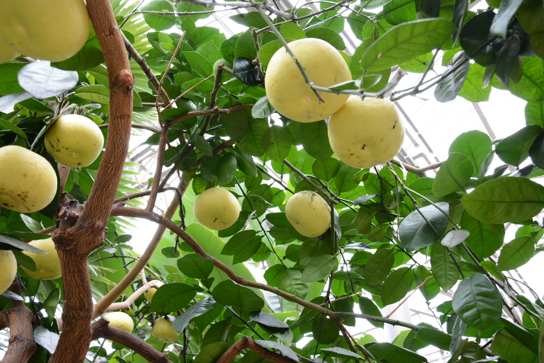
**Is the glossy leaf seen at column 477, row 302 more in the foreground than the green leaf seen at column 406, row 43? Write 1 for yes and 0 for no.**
0

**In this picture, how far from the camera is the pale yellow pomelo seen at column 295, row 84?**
The pale yellow pomelo seen at column 295, row 84 sits about 715 mm away.

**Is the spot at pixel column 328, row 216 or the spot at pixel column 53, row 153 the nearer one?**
Looks like the spot at pixel column 53, row 153.

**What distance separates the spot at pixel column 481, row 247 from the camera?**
Close to 918 mm.

